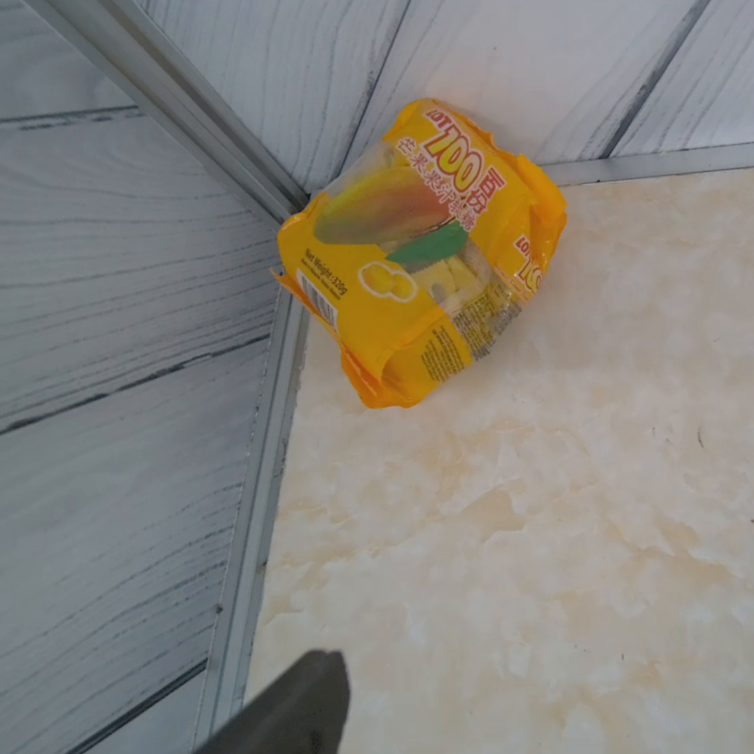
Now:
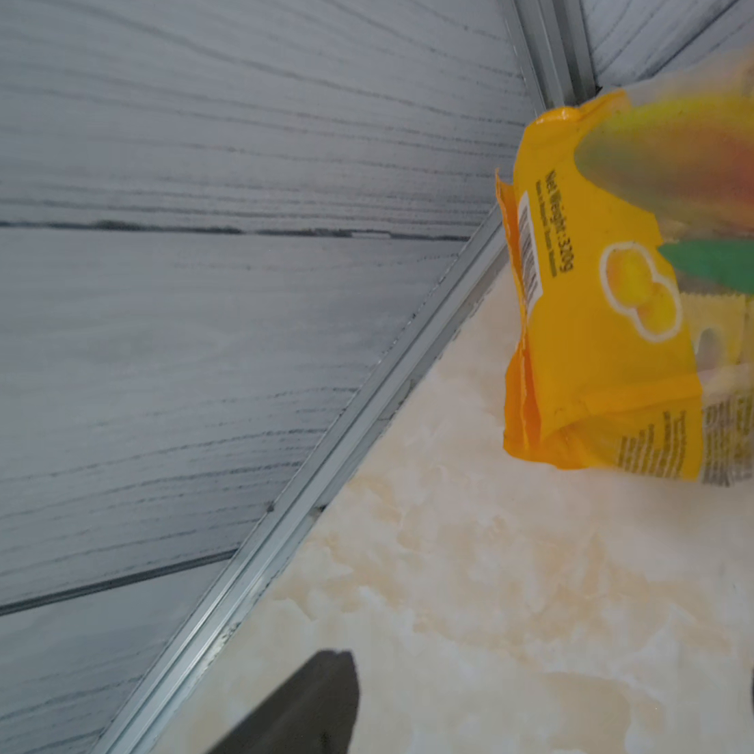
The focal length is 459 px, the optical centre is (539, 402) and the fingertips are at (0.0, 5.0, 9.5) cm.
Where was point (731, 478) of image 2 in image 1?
[487, 347]
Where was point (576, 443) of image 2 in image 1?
[405, 386]
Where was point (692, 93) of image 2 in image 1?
[362, 176]
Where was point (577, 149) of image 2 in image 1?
[315, 231]
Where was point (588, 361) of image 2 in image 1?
[380, 326]
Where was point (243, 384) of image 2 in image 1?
[155, 508]
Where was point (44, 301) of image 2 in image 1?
out of view
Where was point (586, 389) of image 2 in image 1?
[387, 340]
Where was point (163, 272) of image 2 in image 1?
[65, 444]
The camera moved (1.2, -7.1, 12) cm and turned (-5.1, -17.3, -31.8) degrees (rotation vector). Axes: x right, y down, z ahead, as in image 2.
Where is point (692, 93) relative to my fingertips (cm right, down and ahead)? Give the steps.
In image 1: (362, 176)
Lens distortion: small, but non-square pixels can throw off triangulation
Depth ≈ 16.3 cm
Right of the camera ≈ 5.4 cm
Down from the camera ≈ -10.3 cm
From the fingertips = (right, down, depth) − fingertips = (5.4, -10.3, 16.3) − (0.0, 5.0, 9.5) = (5.4, -15.3, 6.8) cm
Between the fingers? no
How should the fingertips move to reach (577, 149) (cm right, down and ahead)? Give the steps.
In image 1: (315, 231)
Lens distortion: small
With the camera's turn undone = (315, 231) rotated by (5.1, 17.3, 31.8) degrees = (584, 142)
Parallax in x = 584 − 577 = 7 px, too small to triangulate
Depth ≈ 16.7 cm
Right of the camera ≈ 1.4 cm
Down from the camera ≈ -8.7 cm
From the fingertips = (right, down, depth) − fingertips = (1.4, -8.7, 16.7) − (0.0, 5.0, 9.5) = (1.4, -13.7, 7.2) cm
Between the fingers? no
